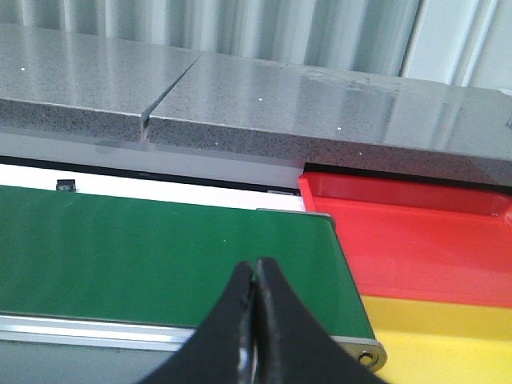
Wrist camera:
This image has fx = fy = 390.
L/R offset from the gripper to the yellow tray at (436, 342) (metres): 0.154 to the right
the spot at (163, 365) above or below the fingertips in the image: below
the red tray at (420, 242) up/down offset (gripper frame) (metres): 0.172 down
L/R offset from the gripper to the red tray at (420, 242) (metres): 0.202 to the right
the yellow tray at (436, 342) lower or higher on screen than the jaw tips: lower
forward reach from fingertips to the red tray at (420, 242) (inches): 13.4
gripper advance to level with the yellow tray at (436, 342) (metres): 0.178
